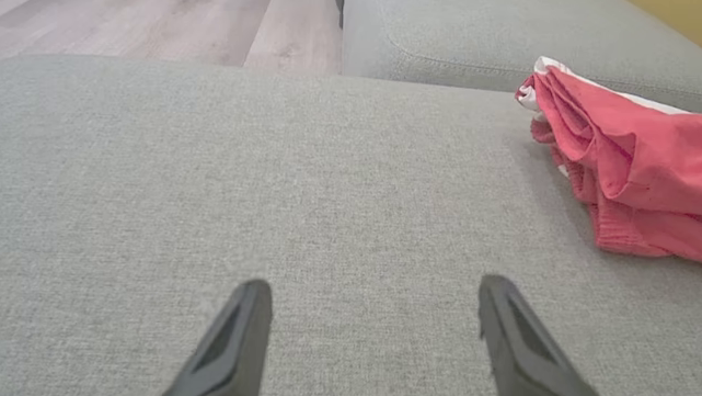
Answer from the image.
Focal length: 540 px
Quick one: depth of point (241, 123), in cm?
The depth is 36.2 cm.

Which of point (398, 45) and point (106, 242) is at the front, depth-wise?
Point (106, 242) is closest.

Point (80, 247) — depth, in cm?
About 24.7 cm.

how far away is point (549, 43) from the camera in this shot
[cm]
Around 72.5 cm.

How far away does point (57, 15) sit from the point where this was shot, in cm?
About 169.5 cm from the camera.

